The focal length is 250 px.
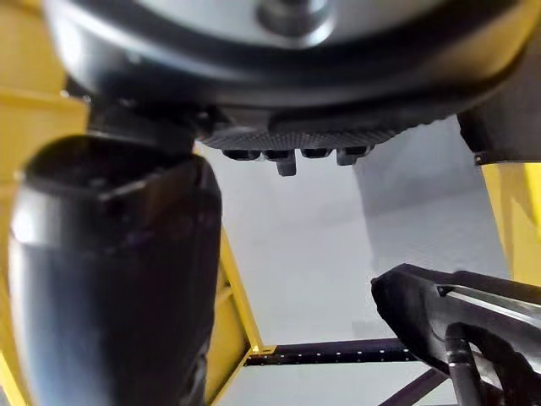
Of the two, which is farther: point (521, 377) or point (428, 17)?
point (521, 377)

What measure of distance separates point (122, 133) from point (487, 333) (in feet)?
0.37

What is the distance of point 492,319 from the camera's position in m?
0.08

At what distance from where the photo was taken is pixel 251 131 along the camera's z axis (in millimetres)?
66

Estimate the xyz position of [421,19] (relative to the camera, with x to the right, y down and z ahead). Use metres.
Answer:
(0.025, -0.033, 0.045)

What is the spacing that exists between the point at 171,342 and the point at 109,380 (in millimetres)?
12

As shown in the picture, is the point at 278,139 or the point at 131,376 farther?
the point at 278,139

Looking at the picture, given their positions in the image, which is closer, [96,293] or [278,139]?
[96,293]

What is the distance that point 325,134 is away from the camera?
0.229 ft

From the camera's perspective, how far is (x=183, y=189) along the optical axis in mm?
52

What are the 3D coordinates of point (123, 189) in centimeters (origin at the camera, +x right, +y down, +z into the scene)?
(-2.3, -0.3, 3.9)

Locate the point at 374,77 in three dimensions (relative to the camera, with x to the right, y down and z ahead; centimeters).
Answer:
(2.0, -2.6, 5.1)

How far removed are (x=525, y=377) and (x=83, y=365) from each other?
125 mm

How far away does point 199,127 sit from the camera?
0.201 feet

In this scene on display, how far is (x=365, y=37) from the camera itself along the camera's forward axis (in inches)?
1.84

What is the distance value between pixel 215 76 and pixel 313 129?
2.8 centimetres

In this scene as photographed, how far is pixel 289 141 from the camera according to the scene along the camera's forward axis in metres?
0.08

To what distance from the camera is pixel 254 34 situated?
4.6 centimetres

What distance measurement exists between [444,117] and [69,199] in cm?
8.0

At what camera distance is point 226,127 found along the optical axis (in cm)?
6.3

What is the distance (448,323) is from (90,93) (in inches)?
4.74
